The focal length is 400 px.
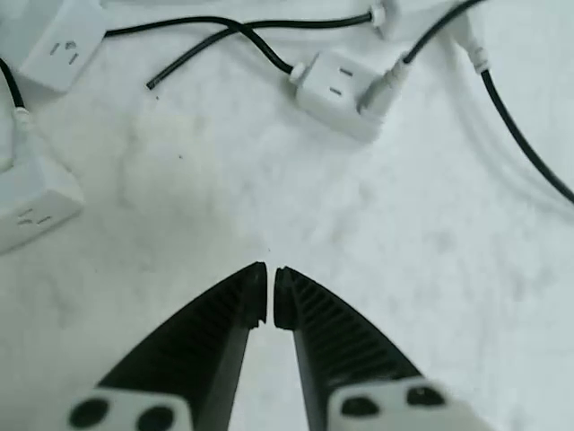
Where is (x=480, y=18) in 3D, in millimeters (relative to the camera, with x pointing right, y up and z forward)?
(98, 105, 217)

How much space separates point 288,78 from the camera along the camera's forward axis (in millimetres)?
222

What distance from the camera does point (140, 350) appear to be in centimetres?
9.1

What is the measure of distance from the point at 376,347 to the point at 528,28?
0.226 m

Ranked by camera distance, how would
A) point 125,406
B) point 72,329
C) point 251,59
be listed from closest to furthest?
point 125,406 → point 72,329 → point 251,59

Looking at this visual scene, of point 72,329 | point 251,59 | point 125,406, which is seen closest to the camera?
point 125,406

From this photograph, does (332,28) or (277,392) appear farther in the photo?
(332,28)

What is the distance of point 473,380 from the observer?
0.669 ft

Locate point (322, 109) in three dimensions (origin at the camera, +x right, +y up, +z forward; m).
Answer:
(0.014, 0.056, 0.211)

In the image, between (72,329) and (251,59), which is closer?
(72,329)

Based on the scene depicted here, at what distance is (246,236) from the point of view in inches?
8.22

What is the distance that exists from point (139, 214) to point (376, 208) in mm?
123

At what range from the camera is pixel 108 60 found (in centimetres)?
21.9

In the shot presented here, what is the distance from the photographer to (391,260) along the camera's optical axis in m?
0.211

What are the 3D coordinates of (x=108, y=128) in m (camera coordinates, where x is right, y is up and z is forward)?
(-0.099, 0.046, 0.214)

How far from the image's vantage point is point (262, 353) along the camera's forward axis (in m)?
0.201

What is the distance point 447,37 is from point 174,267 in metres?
0.193

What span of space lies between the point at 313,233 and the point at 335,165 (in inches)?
1.51

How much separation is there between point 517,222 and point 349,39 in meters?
0.134

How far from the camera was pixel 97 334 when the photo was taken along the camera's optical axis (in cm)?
19.8

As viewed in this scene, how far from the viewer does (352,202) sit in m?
0.214

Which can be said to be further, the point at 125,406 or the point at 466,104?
the point at 466,104

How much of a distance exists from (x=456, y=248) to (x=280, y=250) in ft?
0.303
